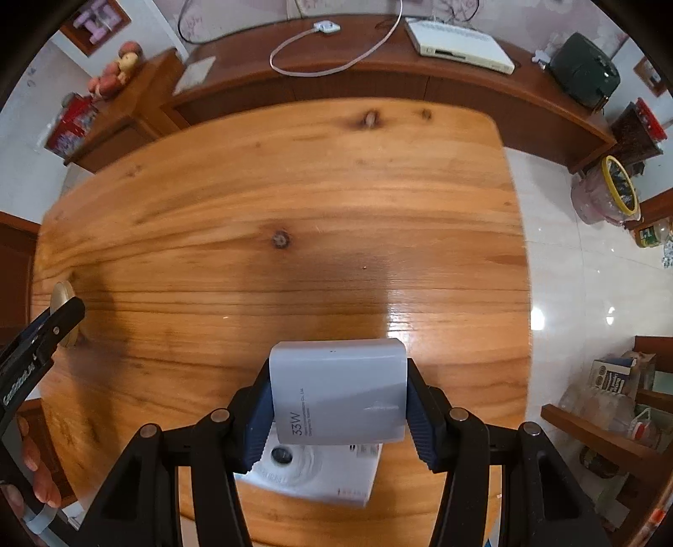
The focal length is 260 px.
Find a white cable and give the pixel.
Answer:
(327, 27)

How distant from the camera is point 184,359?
0.152 m

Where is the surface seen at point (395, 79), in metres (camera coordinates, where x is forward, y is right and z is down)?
(0.517, 0.152, -0.601)

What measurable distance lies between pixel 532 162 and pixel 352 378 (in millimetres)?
1191

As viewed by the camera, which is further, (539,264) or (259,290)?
(539,264)

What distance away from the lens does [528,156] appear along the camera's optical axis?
75.4 centimetres

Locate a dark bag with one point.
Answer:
(585, 76)

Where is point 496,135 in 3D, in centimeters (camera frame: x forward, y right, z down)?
(14.9, 12.5, -12.9)

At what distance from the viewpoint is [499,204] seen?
0.146 meters

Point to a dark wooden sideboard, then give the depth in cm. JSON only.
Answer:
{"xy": [379, 80], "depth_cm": 52.6}

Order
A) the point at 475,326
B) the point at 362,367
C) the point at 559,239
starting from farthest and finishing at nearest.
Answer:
the point at 559,239 > the point at 475,326 > the point at 362,367

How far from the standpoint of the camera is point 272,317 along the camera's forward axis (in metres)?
0.150

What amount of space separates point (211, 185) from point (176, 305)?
0.292 ft

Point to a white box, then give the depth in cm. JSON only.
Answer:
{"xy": [320, 476], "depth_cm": 11.5}

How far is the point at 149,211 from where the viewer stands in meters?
0.162

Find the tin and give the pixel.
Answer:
(62, 295)

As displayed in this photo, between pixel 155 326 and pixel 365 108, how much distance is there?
22.4cm

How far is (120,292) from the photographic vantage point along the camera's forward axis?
160mm

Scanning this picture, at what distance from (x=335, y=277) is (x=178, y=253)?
0.115 meters

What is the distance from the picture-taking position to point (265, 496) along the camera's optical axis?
14.2cm

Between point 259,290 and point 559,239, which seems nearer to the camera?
point 259,290

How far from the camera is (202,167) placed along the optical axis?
0.529ft

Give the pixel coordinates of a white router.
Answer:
[459,42]
